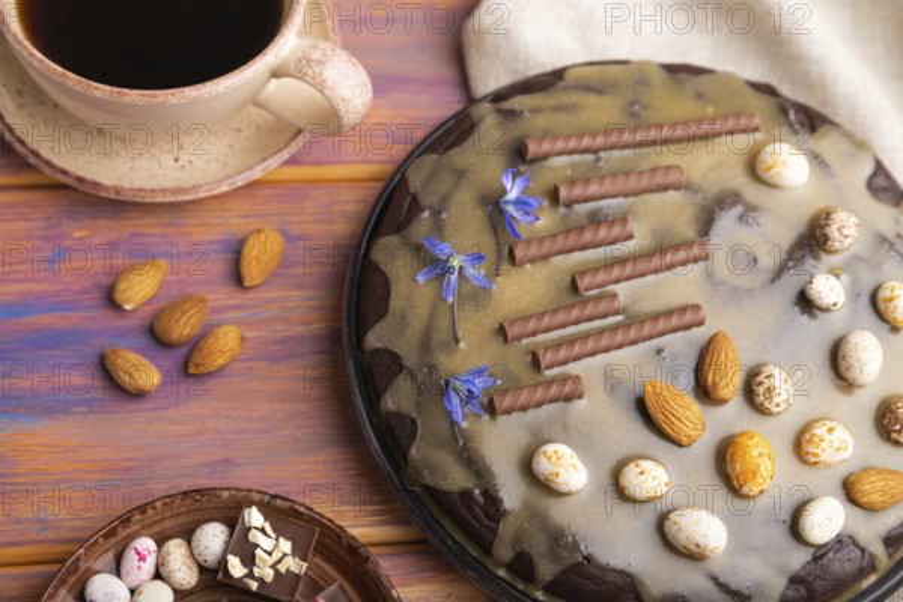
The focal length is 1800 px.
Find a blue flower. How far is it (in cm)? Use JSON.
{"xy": [452, 268], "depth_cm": 58.3}
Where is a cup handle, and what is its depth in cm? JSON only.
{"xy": [318, 88], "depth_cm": 57.7}
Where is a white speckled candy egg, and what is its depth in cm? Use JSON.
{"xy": [696, 533], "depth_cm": 55.8}
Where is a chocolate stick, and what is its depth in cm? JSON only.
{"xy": [638, 137], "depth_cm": 60.5}
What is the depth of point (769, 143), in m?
0.61
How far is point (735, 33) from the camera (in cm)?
67.6
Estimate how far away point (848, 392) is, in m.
0.58
